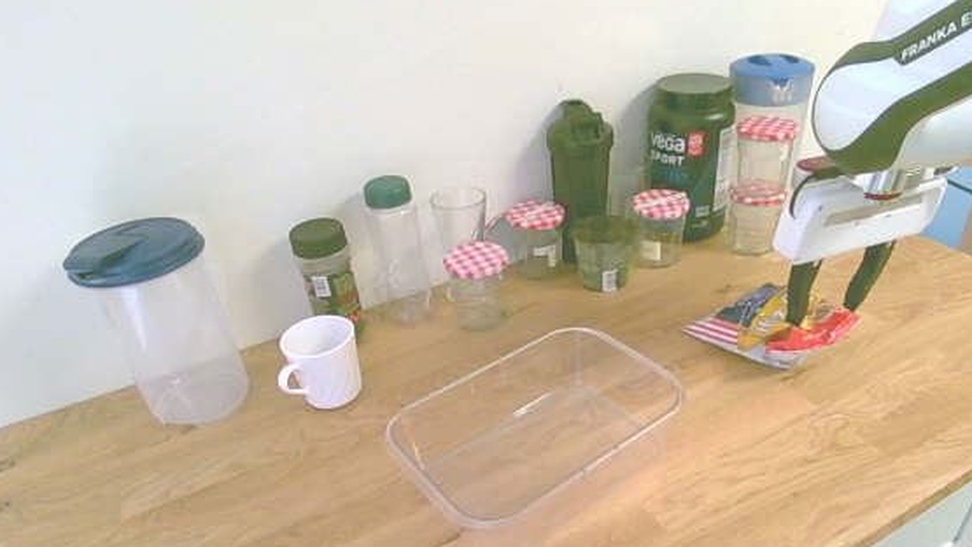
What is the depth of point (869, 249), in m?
0.778
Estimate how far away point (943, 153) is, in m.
0.548
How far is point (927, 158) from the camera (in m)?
0.551
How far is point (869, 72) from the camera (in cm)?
51.9
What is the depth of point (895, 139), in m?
0.523
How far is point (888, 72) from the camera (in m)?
0.504
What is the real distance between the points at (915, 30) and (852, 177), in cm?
20.4
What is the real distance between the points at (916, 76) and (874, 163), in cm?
7.6
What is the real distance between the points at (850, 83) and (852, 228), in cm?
21.1
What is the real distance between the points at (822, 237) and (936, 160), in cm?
15.0
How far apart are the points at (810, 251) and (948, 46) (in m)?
0.262
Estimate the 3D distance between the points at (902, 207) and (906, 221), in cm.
2.3
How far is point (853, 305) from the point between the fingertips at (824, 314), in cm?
4.0
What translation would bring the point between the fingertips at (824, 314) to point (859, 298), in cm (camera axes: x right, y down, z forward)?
3.9, -1.8, -0.2
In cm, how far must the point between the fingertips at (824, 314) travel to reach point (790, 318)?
4.9
